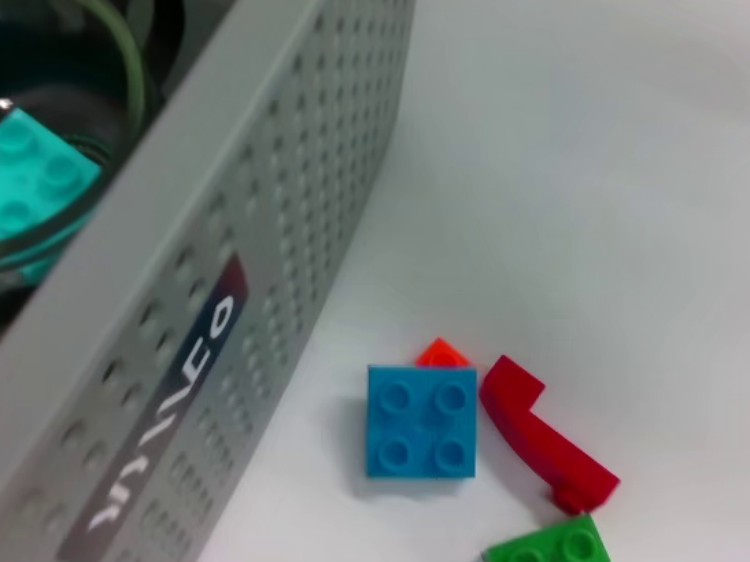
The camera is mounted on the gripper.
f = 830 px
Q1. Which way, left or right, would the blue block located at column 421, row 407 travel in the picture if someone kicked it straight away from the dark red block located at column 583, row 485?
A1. left

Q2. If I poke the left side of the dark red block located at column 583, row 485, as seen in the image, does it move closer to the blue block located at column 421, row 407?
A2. no

